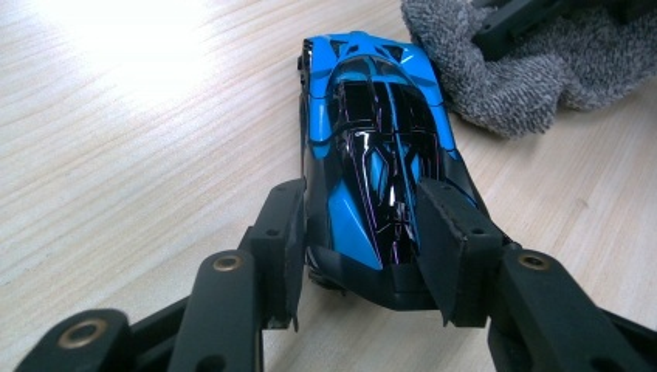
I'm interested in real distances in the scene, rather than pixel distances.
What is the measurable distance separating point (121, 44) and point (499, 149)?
8.30 inches

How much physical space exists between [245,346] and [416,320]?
91 mm

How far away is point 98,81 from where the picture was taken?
0.546 ft

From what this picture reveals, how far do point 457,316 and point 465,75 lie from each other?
12.7 centimetres

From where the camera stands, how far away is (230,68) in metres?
0.182

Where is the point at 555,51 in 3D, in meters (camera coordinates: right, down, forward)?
(0.118, -0.070, 0.174)

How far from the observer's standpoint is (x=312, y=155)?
11.1 cm

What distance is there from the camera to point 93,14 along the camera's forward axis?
192 millimetres

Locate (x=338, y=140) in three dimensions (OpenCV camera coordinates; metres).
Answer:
(0.003, -0.015, 0.109)

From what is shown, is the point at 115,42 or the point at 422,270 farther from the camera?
the point at 115,42

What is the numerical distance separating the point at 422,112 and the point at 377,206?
47 millimetres

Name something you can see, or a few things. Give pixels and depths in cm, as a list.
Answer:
- car (372, 132): 10.9 cm

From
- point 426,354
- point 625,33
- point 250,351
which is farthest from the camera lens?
point 625,33

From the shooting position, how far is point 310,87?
0.444ft

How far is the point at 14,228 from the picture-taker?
0.124 m

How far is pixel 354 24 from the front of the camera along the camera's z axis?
0.219 metres

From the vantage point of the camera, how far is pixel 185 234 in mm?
131

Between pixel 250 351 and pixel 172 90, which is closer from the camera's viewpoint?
pixel 250 351
